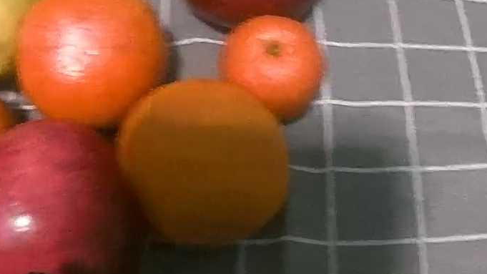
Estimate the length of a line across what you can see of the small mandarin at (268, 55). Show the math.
Physical size: about 4.3 cm
Opposite edges: (232, 29), (317, 92)
Size in the image = sqrt((317 - 232)^2 + (92 - 29)^2) = 106 px
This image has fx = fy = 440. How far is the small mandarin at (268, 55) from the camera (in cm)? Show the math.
Depth = focal length * physical size / size in the image = 440 * 4.3 / 106 = 17.8 cm
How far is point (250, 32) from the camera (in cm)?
17.1
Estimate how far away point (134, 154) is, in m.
0.15
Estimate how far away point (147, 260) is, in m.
0.18
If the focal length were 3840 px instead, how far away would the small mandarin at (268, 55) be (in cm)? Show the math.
Depth = focal length * physical size / size in the image = 3840 * 4.3 / 106 = 155.8 cm
